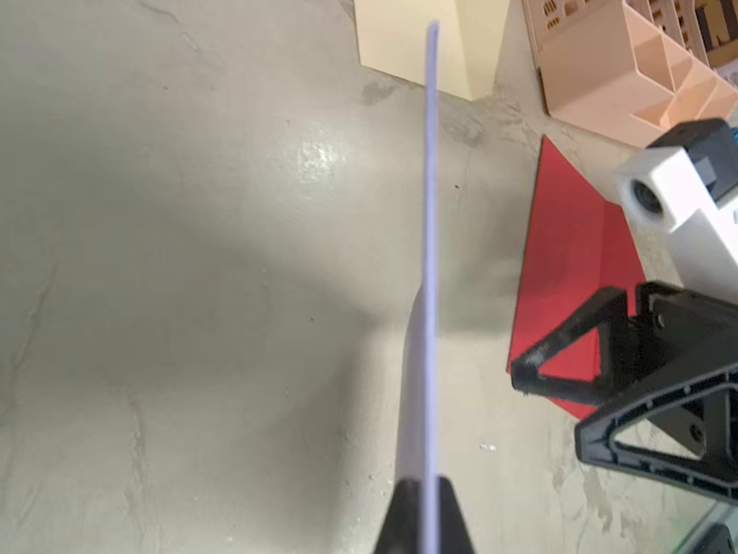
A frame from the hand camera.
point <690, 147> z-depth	18.7 cm.
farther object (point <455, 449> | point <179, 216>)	Point <455, 449>.
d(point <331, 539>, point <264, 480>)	4.6 cm.
